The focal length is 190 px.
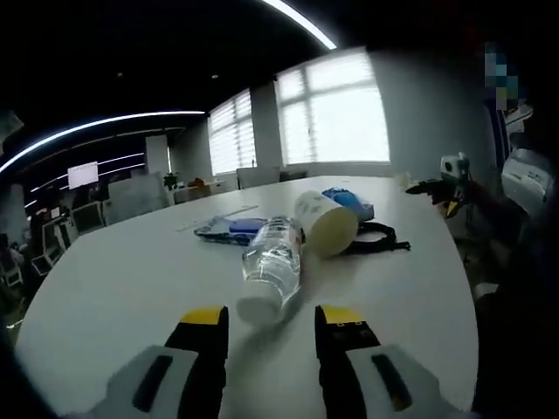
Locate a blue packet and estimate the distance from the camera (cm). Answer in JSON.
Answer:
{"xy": [352, 202], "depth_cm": 29.9}

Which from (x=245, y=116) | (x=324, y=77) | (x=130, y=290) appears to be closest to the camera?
(x=130, y=290)

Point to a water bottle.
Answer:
(272, 265)

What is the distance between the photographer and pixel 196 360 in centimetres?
5.1

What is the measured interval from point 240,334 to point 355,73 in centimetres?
294.4

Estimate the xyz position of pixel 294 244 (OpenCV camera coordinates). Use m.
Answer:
(0.019, 0.024, 0.189)

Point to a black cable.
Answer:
(377,236)

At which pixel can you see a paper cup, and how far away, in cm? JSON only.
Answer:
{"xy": [326, 223], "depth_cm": 21.2}

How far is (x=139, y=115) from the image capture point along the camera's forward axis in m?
2.78

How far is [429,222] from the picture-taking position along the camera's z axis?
12.59 inches

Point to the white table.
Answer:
[113, 288]

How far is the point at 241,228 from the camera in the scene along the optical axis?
35.5 centimetres

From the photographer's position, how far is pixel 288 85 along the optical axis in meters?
2.55

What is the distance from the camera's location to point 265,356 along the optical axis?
109mm

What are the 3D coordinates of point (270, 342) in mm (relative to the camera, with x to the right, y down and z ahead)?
(-5, 94, 122)

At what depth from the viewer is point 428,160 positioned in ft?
5.12

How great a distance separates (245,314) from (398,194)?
78.5 cm

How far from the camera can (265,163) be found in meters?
3.40

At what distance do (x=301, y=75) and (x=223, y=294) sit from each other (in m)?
3.32

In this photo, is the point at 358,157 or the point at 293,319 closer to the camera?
the point at 293,319

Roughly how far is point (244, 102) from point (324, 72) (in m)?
1.97

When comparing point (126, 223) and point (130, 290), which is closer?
point (130, 290)
